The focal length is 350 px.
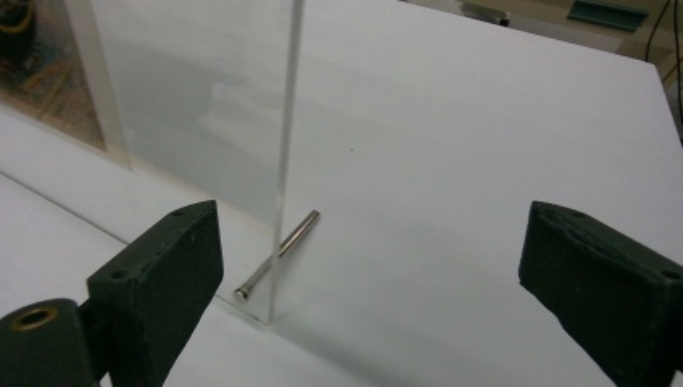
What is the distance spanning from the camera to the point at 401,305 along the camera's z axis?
0.172m

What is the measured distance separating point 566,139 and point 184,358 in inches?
11.71

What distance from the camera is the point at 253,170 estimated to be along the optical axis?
0.747 feet

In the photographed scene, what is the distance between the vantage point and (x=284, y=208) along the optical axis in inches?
8.21

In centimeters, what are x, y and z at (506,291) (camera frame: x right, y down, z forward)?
(8.6, 5.1, 18.2)

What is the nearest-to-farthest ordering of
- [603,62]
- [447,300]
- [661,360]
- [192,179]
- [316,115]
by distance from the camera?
[661,360] < [447,300] < [192,179] < [316,115] < [603,62]

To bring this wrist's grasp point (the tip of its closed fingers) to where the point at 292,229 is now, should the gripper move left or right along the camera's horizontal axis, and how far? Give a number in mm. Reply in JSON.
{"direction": "left", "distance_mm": 36}

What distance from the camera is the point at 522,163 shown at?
0.251 metres

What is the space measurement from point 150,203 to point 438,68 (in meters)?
0.275

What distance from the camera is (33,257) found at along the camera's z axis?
0.580 ft

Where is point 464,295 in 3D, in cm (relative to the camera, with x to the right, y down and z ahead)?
(6.3, 5.2, 17.8)

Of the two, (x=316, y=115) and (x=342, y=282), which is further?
(x=316, y=115)

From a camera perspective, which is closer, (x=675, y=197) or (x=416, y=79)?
(x=675, y=197)

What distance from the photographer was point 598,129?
287 millimetres

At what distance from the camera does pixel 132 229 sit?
191 mm

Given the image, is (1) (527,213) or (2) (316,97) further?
(2) (316,97)

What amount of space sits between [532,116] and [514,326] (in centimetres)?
19.3

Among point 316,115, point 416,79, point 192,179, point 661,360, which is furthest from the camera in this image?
point 416,79

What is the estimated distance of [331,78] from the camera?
311mm

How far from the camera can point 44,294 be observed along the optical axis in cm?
16.5

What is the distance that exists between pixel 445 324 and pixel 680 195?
0.676 ft

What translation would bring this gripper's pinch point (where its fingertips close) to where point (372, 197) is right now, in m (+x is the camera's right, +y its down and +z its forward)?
(0.011, -0.004, 0.107)

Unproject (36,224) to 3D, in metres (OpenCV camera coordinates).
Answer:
(-0.166, 0.017, 0.189)

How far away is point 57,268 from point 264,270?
103 mm

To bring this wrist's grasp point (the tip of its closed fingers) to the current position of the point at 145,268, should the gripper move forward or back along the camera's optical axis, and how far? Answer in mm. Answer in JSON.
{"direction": "back", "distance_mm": 51}

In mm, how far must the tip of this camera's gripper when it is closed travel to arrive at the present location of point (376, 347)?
78

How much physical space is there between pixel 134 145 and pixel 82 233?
7.0 cm
